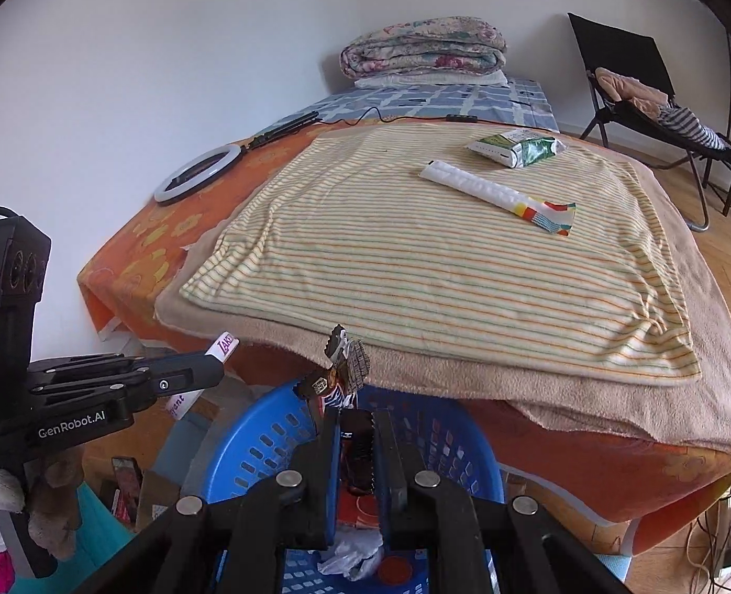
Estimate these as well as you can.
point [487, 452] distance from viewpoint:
20.9 centimeters
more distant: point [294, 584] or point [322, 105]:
Point [322, 105]
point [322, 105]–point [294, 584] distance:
147.1 centimeters
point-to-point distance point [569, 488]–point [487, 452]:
15.2 centimeters
